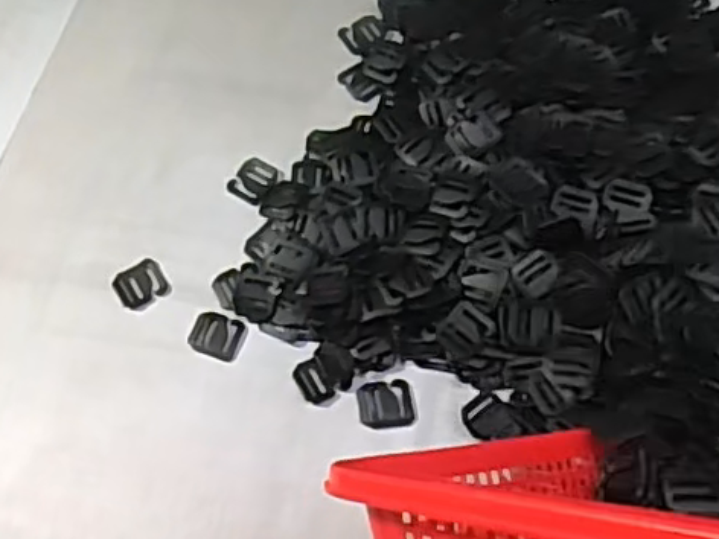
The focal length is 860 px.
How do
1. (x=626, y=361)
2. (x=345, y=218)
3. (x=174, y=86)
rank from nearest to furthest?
1. (x=626, y=361)
2. (x=345, y=218)
3. (x=174, y=86)

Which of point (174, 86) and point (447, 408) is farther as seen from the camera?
point (174, 86)

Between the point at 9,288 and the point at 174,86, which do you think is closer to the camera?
the point at 9,288

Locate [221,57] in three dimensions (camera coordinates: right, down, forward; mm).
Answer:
(-117, -182, 718)

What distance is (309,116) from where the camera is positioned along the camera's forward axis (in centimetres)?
68.2

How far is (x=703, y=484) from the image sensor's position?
0.45m

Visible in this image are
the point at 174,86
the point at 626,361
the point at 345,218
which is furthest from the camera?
the point at 174,86

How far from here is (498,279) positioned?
0.58 m

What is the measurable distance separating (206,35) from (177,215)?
0.599 feet

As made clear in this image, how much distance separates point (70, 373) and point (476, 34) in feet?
1.31

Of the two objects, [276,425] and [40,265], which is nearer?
[276,425]

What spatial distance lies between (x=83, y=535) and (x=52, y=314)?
0.533 ft

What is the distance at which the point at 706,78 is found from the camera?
656mm

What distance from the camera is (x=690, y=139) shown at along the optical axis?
0.62 meters

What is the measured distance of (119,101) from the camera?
0.69 meters

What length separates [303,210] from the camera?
2.050 feet

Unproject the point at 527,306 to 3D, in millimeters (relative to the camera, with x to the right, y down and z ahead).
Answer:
(107, 23, 572)

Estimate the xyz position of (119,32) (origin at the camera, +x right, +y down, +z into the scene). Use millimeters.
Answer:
(-211, -209, 730)

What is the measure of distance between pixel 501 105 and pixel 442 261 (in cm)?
12.8

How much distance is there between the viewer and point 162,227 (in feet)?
2.10

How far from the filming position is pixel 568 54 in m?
0.65

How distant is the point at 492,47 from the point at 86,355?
15.02 inches

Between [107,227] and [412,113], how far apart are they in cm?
24.9
